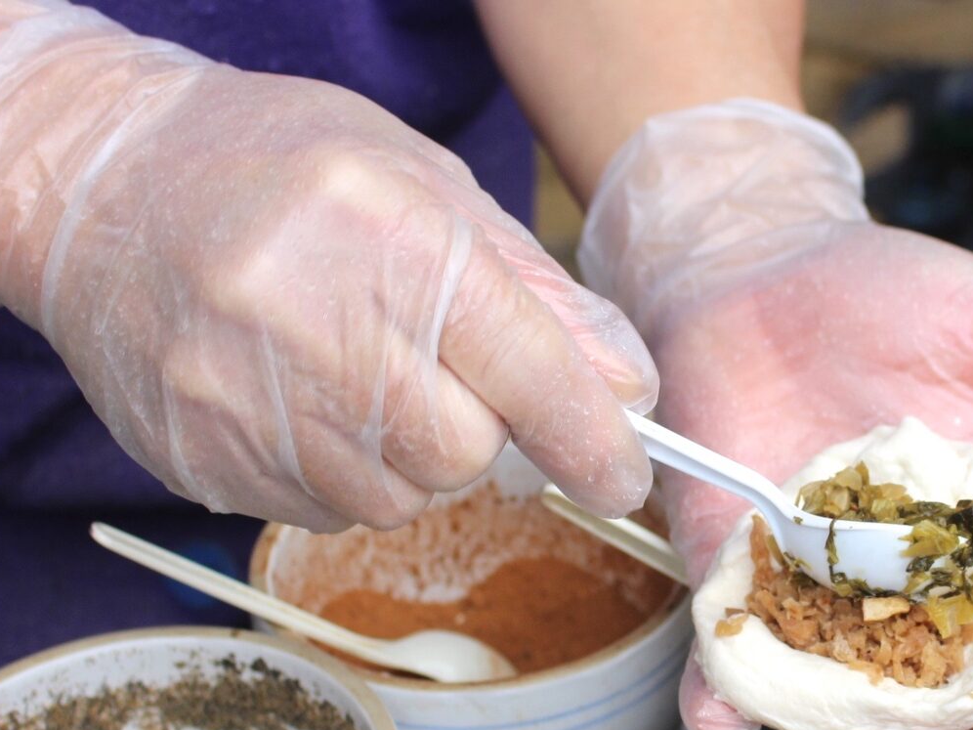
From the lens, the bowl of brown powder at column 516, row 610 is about 24 inches away.
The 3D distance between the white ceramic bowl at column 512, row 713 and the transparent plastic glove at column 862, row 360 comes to 6 inches.
